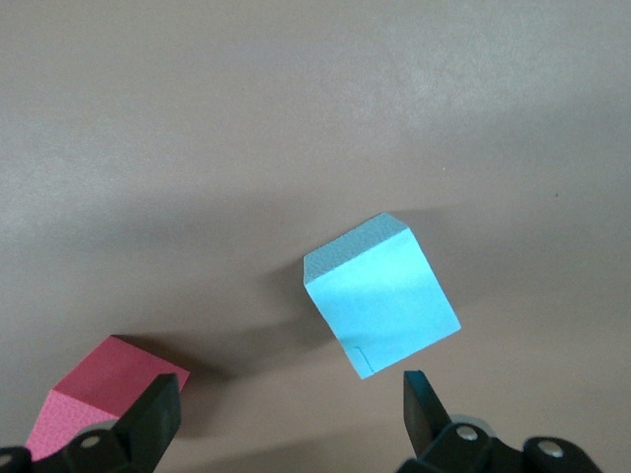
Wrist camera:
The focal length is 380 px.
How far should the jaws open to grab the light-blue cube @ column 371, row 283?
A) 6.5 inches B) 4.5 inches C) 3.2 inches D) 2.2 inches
D)
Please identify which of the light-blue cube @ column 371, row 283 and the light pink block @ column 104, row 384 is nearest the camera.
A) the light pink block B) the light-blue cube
B)
